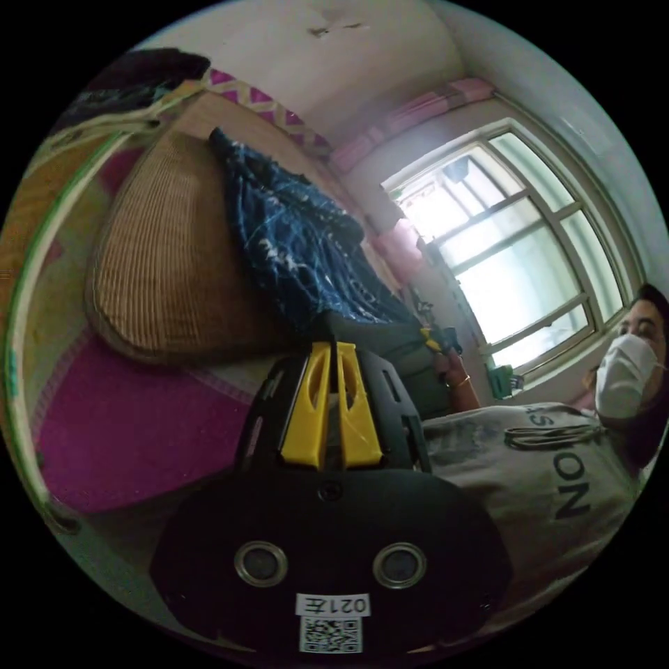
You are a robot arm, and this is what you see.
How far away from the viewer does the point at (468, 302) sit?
around 1.55 m
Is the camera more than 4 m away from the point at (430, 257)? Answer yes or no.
no
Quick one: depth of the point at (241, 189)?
around 0.35 m
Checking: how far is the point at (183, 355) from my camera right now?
around 0.21 m
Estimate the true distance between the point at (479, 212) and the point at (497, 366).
around 1.50 m
